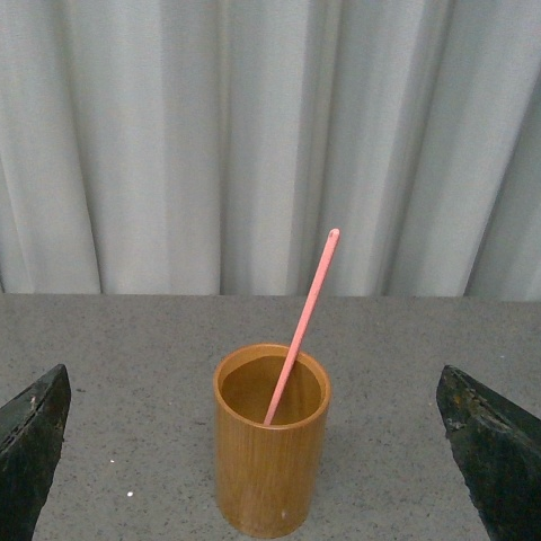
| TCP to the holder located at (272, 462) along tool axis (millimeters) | 117 |
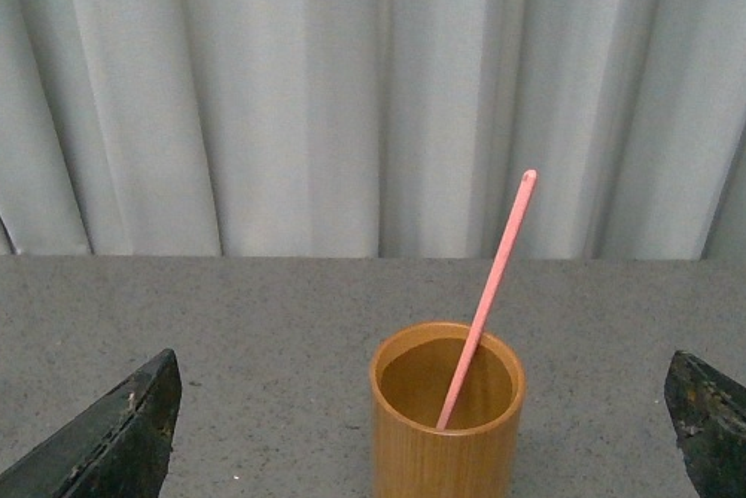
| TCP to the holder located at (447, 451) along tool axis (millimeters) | 117 |
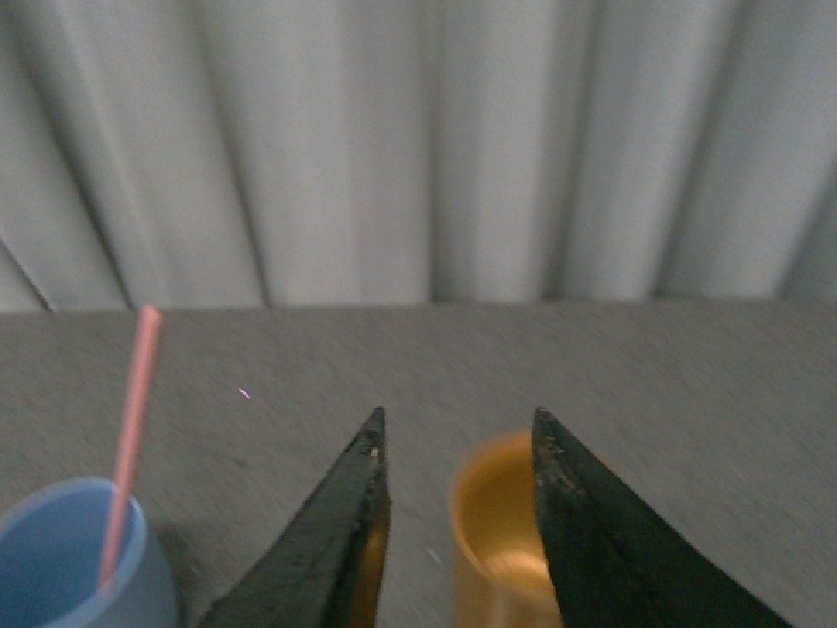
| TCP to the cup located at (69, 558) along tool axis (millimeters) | 109 |
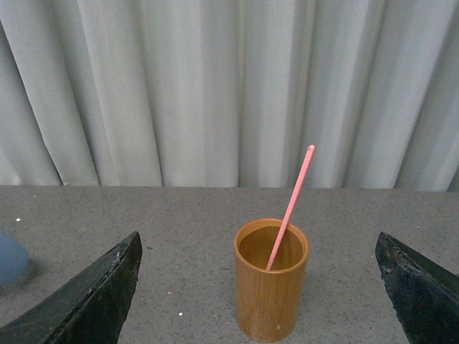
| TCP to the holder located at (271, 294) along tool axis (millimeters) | 117 |
